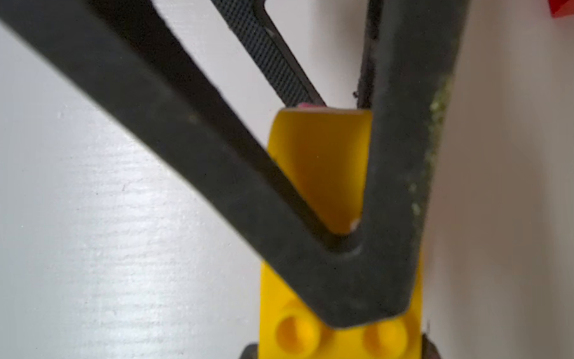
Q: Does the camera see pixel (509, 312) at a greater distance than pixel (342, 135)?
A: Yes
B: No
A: A
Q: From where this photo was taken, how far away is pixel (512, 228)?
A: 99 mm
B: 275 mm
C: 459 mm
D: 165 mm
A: D
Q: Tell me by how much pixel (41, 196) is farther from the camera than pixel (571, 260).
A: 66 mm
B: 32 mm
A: B
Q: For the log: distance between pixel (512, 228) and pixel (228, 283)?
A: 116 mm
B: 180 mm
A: A
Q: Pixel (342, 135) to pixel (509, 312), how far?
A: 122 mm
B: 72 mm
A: A
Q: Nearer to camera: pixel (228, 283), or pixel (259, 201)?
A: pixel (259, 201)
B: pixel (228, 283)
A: A
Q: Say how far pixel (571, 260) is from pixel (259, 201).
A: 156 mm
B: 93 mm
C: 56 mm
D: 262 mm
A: A
